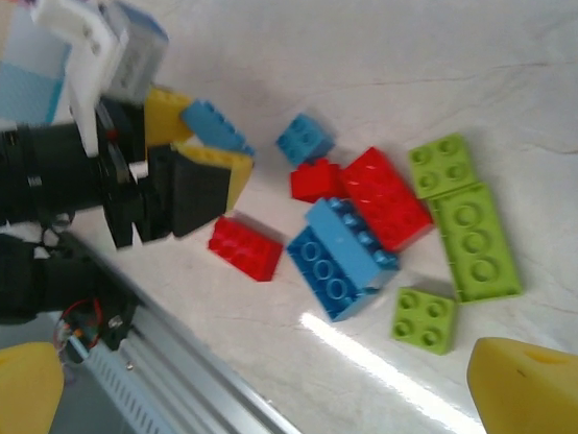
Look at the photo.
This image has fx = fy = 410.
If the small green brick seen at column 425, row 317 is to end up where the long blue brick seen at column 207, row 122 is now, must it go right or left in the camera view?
left
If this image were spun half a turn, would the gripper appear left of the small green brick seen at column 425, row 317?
no
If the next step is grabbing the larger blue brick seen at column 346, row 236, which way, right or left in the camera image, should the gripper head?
right
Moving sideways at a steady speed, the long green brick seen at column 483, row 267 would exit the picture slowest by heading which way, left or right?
left
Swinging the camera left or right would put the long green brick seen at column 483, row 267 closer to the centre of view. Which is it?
right
